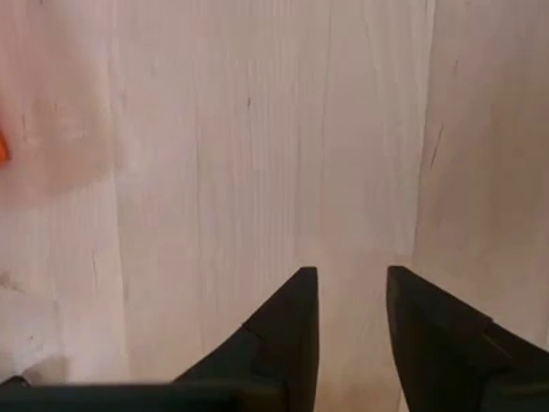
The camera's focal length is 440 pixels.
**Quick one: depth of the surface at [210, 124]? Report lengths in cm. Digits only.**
17.9

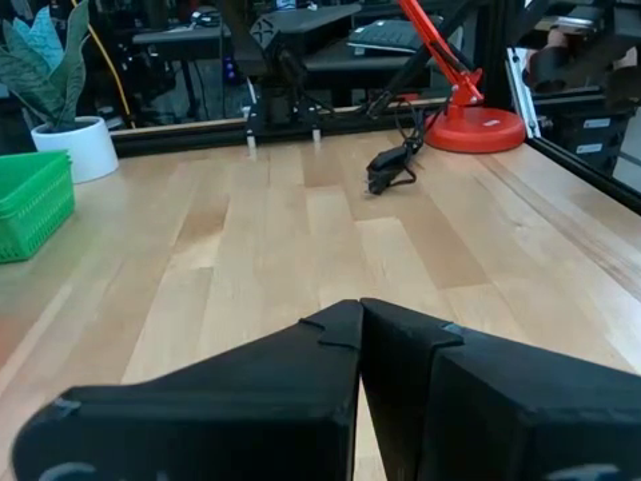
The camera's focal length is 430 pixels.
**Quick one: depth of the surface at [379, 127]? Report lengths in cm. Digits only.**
78.8

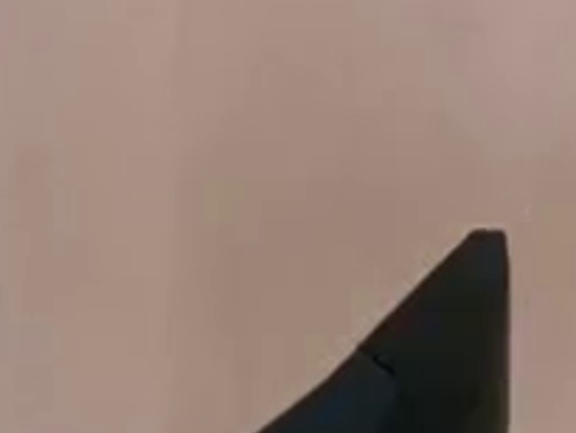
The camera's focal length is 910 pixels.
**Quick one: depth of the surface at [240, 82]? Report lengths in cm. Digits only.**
22.2

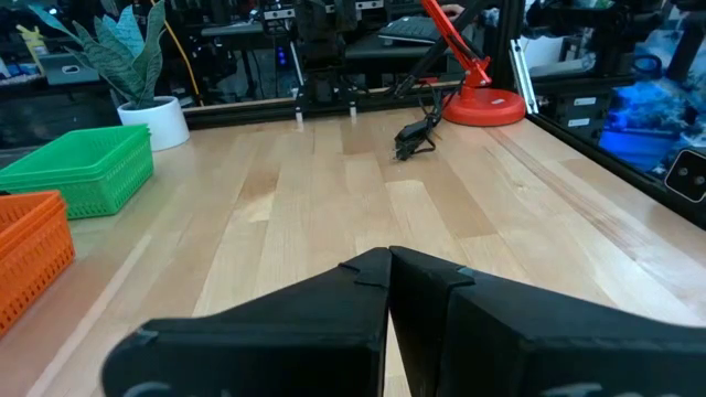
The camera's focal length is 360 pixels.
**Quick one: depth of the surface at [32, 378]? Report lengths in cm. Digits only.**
25.0

